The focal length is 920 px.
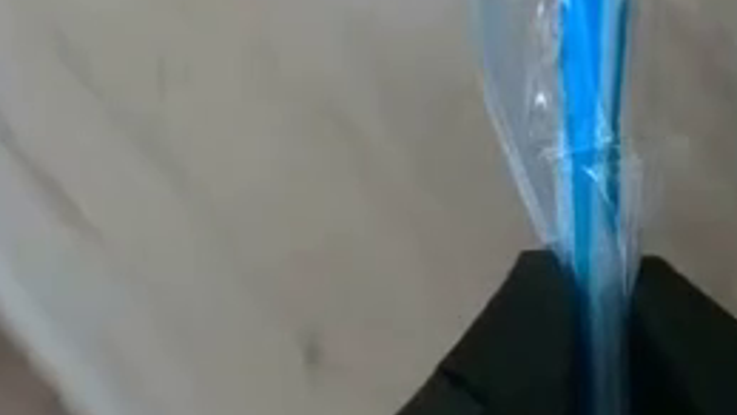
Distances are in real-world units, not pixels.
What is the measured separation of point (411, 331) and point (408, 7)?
45 mm

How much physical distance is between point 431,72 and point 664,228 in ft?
0.127

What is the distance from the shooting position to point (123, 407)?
13.8 centimetres

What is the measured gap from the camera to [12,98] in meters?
0.139

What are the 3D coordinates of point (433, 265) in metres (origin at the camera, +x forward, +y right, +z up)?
(0.129, 0.009, -0.008)

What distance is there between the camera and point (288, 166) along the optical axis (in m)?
0.132

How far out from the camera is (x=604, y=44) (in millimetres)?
112

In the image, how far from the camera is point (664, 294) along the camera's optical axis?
92 mm

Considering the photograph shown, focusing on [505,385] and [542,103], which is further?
[542,103]

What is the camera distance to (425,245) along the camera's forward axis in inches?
5.07

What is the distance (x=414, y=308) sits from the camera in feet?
0.424

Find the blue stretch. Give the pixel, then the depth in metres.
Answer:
(590, 217), 0.103 metres

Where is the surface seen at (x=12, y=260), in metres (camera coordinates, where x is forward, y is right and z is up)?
(0.140, -0.049, -0.007)

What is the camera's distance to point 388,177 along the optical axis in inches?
5.09

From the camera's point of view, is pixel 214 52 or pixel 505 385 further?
pixel 214 52

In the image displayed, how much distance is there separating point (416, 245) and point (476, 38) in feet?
0.098

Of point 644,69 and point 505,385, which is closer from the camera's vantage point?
point 505,385

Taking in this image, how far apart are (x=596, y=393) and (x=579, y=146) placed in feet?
0.100
